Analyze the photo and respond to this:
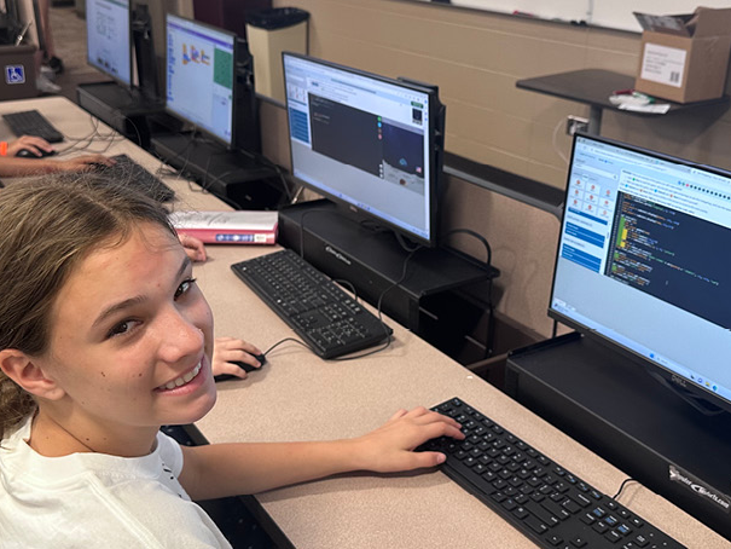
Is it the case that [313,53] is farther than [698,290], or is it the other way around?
[313,53]

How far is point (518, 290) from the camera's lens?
166 cm

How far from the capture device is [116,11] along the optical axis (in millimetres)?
3080

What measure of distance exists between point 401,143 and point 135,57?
1876 mm

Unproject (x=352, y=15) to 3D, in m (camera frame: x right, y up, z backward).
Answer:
(-0.07, 1.41, -4.42)

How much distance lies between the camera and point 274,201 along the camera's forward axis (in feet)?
8.01

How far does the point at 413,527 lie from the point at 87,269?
0.57 m

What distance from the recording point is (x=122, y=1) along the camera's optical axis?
3.01 meters

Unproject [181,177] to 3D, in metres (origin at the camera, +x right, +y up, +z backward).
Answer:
(-0.57, 0.30, -2.50)

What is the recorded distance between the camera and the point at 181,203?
225 centimetres

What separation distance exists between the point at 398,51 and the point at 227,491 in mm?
3420

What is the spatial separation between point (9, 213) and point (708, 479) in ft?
3.15

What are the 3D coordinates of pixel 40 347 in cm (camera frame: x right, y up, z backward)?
(-35, -8, -86)

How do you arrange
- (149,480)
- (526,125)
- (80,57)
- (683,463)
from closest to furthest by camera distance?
1. (149,480)
2. (683,463)
3. (526,125)
4. (80,57)

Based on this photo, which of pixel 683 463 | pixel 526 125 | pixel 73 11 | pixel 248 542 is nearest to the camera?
pixel 683 463

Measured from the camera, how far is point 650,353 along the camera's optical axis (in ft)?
4.18

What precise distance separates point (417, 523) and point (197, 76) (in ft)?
5.94

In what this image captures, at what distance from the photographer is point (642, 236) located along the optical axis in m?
1.23

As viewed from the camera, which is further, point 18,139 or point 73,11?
point 73,11

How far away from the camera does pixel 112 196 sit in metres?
0.92

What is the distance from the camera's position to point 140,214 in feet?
2.96

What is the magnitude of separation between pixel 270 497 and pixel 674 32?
237 cm

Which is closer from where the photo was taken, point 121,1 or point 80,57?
point 121,1
